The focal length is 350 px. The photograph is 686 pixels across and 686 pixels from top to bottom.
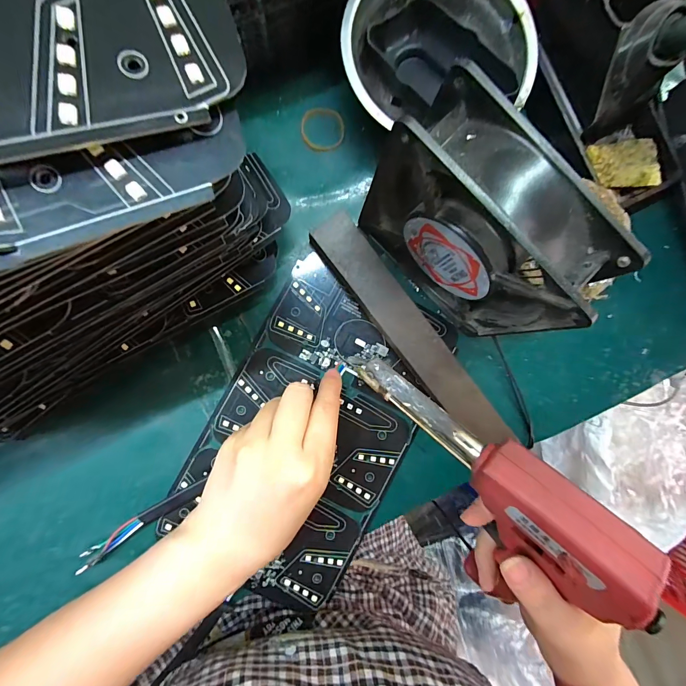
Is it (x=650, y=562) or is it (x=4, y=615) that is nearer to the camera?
(x=650, y=562)

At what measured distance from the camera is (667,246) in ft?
0.884

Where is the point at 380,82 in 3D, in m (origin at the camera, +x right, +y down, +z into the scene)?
(0.028, -0.192, 0.255)

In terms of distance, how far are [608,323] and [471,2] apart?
0.253m

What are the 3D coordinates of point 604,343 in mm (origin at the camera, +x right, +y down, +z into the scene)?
(204, 1, 269)

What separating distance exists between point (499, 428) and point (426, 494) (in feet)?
0.238

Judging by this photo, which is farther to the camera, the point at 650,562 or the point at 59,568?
the point at 59,568

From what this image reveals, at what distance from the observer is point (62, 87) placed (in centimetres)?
7.8

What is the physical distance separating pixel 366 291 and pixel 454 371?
0.276ft

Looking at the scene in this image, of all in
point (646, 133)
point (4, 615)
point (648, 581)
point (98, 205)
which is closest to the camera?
point (98, 205)

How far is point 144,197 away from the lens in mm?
87

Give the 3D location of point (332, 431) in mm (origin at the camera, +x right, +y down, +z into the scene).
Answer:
(-6, 53, 206)

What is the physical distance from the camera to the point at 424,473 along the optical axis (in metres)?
0.260

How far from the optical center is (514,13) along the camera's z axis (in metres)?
0.231

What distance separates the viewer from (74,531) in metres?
0.234

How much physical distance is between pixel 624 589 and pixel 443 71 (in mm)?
313

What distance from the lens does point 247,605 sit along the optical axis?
0.298 m

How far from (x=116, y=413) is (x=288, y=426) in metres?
0.135

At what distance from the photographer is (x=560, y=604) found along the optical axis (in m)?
0.174

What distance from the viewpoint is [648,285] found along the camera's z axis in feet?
0.887

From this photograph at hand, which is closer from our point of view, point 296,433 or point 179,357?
point 296,433

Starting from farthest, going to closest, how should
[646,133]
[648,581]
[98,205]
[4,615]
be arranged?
1. [646,133]
2. [4,615]
3. [648,581]
4. [98,205]

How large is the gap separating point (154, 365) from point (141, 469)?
0.073 m
